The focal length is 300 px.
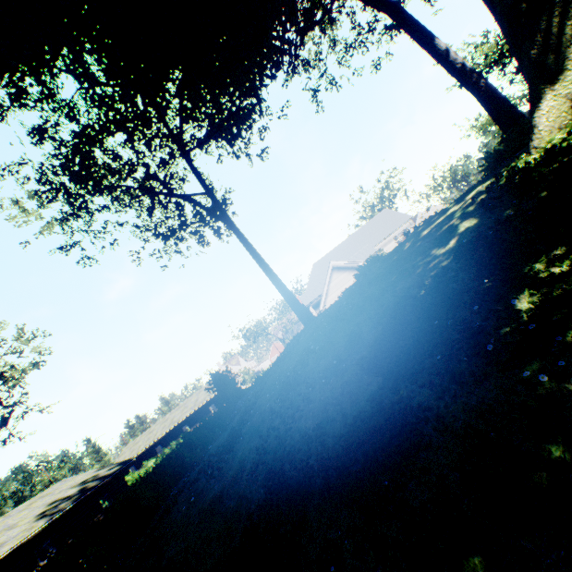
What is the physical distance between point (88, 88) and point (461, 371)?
18.3m

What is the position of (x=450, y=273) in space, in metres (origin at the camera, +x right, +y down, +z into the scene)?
(3.12, -0.22, 5.59)

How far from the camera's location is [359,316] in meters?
7.72

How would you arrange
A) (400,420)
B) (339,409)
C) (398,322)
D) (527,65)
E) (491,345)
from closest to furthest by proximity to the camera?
1. (491,345)
2. (400,420)
3. (339,409)
4. (398,322)
5. (527,65)

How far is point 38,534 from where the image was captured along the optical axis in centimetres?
1712

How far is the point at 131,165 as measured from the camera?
67.3ft

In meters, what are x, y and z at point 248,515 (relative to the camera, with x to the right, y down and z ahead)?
(-0.64, 3.94, 5.03)

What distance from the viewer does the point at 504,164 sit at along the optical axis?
25.8ft

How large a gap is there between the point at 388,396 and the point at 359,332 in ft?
8.37

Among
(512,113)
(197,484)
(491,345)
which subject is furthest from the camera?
(512,113)

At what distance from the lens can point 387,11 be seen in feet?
42.6

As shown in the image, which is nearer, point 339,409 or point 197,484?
point 339,409

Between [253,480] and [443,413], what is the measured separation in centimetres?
425

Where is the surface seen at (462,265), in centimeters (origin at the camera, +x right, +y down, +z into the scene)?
(320, -36, 536)

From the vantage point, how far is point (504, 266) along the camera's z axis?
454 cm

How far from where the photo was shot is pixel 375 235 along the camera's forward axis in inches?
1821

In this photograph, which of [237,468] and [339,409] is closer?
[339,409]

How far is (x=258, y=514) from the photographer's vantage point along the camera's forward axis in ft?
16.2

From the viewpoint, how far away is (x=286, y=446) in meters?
5.93

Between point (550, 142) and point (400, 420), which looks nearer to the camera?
point (400, 420)

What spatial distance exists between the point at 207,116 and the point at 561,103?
56.8ft

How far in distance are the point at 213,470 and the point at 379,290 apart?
22.9 ft

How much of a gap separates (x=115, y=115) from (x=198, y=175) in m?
4.91
